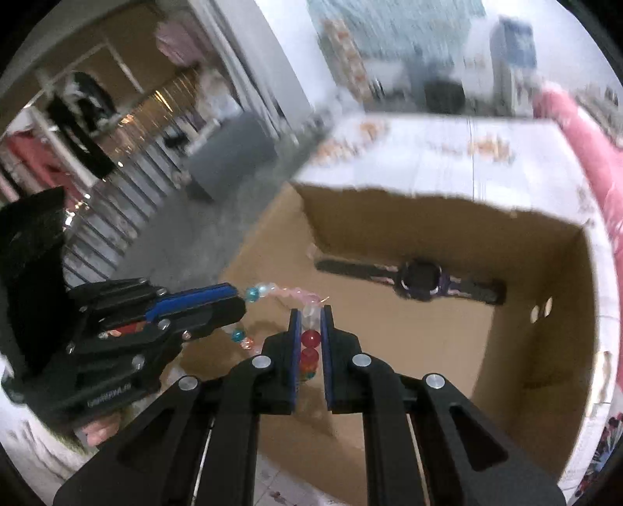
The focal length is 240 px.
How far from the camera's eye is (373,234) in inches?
9.94

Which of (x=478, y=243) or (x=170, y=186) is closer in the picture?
(x=478, y=243)

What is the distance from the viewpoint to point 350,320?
0.26 m

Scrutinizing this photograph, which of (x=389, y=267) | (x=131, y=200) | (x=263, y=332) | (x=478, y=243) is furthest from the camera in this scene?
(x=131, y=200)

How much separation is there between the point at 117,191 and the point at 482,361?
2.56 m

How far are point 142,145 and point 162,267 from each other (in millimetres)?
1378

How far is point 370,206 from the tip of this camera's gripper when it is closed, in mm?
138

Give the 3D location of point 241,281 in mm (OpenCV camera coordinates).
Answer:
(-64, 23, 223)

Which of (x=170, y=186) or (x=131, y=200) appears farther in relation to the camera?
(x=170, y=186)

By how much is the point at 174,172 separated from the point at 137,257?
98.4cm

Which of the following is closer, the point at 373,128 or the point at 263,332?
the point at 263,332

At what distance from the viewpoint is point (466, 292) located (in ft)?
0.71

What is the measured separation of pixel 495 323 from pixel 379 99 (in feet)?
6.50

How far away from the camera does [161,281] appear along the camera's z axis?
1.31 metres

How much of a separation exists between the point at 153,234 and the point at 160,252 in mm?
390

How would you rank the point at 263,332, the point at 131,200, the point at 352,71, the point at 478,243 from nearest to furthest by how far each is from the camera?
the point at 478,243
the point at 263,332
the point at 352,71
the point at 131,200

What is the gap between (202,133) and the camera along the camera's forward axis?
1.30 metres

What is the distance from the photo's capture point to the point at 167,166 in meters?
2.02

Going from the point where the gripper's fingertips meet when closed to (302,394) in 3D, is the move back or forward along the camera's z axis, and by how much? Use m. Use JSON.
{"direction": "forward", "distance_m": 0.092}

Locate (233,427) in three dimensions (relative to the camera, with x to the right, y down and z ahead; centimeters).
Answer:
(-2.0, 4.4, 4.9)

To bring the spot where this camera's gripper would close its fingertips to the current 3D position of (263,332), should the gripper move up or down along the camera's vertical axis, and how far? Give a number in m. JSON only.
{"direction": "down", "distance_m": 0.041}

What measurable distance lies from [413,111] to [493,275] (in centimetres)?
162.0

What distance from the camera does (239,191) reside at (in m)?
1.50

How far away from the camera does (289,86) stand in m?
1.40

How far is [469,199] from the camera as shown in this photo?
0.516 ft

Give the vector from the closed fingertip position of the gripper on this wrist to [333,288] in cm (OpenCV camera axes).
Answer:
(2.9, 0.1, 16.1)

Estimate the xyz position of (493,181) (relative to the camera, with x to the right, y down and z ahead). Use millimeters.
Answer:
(292, -120, 280)
